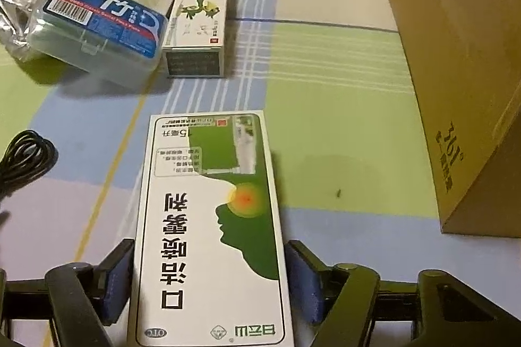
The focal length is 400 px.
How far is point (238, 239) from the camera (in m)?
0.130
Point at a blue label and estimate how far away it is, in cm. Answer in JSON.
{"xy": [101, 25], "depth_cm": 22.3}
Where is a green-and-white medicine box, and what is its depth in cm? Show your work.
Pixel: (212, 222)
Edge pixels: (135, 235), (281, 232)
Size in pixels = √((281 - 135)² + (235 - 232)²) = 146 px
True size ≈ 4.9 cm
Depth = focal length × true size / size in pixels = 400 × 4.9 / 146 = 13.4 cm
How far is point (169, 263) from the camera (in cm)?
12.4
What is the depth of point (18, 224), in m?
0.190
